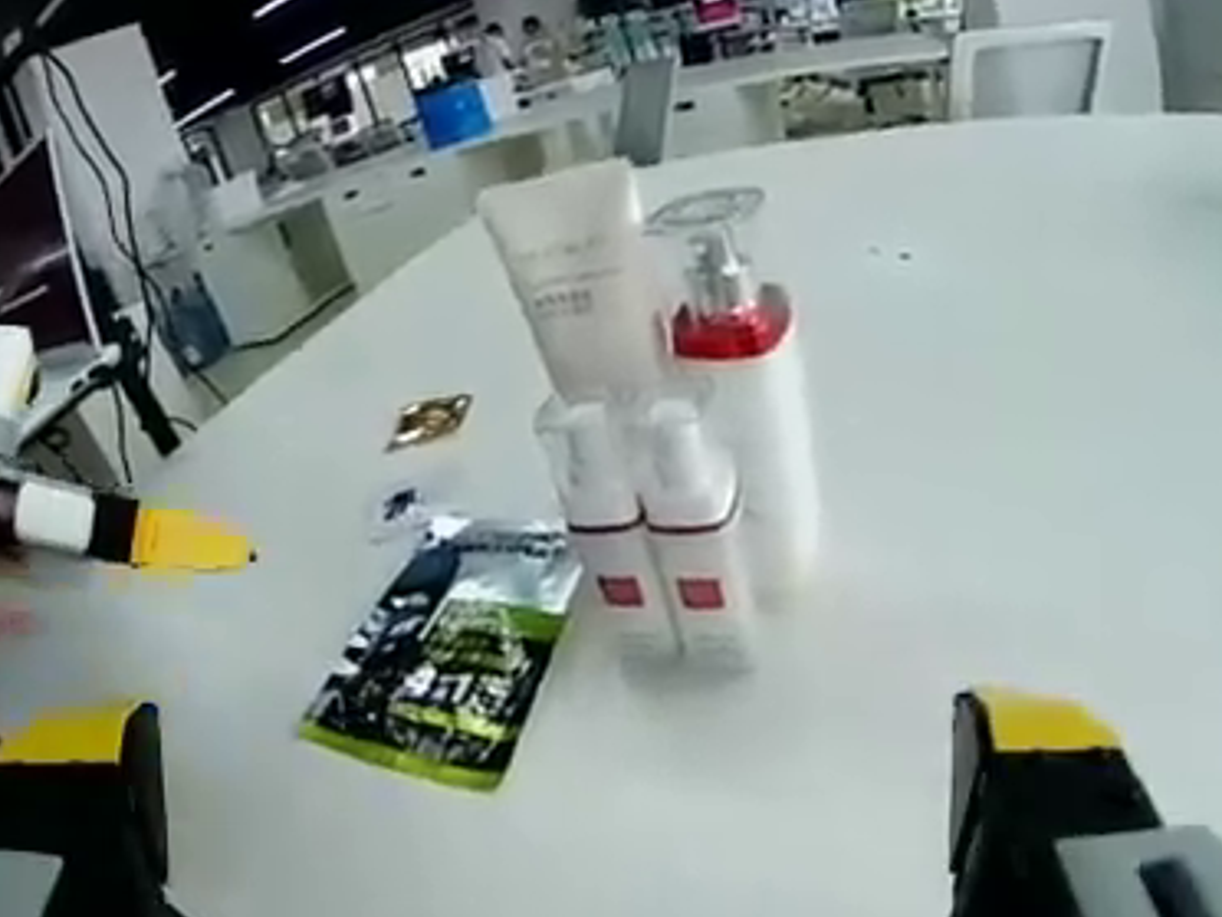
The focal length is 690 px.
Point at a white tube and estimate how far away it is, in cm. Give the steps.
Position in the image: (569, 284)
Edges: (519, 305), (655, 269)
Size in pixels = sqrt((655 - 519)^2 + (305 - 269)^2) = 141 px
True size: about 5.2 cm
Distance = focal length * true size / size in pixels = 690 * 5.2 / 141 = 25.4 cm
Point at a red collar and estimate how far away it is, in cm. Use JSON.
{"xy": [734, 330], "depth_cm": 22.2}
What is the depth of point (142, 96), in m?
3.818
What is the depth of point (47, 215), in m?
0.552
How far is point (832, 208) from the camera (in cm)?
68.8
